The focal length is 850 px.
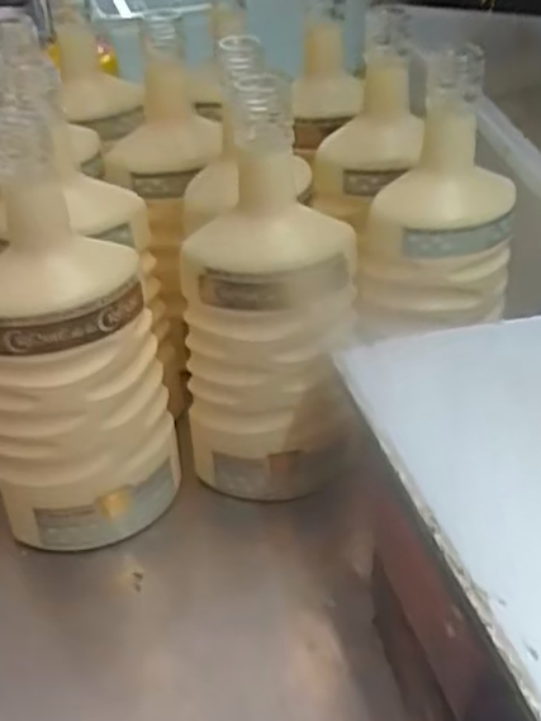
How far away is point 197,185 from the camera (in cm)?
55.9

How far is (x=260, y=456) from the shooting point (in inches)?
20.95

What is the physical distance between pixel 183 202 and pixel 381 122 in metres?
0.149

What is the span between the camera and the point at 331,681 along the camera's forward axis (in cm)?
44.9

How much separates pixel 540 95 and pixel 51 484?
631 mm

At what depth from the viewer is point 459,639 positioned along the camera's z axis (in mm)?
350

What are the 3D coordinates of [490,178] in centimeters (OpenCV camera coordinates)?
(13.5, -11.2, 52.3)

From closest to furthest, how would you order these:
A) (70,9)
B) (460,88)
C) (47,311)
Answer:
(47,311), (460,88), (70,9)

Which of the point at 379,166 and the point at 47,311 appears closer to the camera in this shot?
the point at 47,311

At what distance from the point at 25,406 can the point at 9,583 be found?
0.122 meters

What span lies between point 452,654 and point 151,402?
0.778 feet

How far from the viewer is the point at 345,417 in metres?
0.525

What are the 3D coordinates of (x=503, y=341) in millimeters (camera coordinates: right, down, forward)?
(138, -11, 501)

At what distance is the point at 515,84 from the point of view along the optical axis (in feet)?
2.727

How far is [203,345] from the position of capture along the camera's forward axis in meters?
0.504

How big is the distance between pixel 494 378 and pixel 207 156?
23.3cm

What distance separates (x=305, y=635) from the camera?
47.2 cm

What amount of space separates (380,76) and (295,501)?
0.284m

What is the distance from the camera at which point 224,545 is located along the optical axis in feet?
1.740

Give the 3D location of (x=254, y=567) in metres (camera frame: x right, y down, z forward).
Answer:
(-0.010, 0.126, 0.513)

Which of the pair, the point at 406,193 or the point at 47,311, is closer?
the point at 47,311

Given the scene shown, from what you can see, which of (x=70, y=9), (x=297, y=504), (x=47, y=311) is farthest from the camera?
(x=70, y=9)
